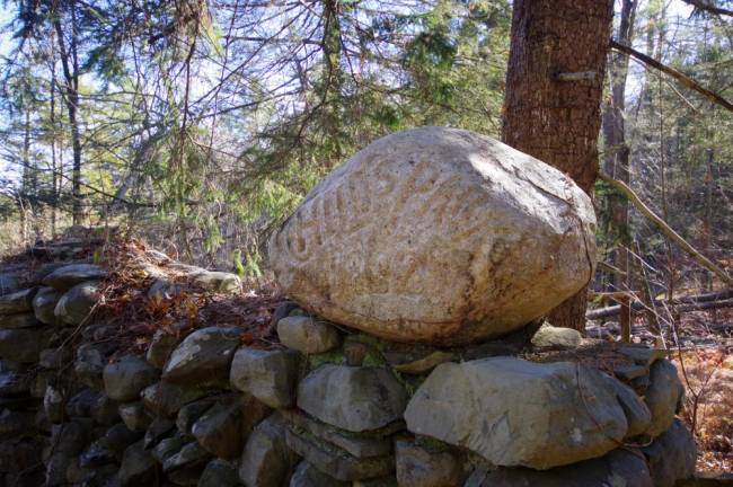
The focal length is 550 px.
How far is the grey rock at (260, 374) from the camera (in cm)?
252.0
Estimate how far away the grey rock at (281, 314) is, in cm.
284.2
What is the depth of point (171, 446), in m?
2.783
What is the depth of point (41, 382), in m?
3.914
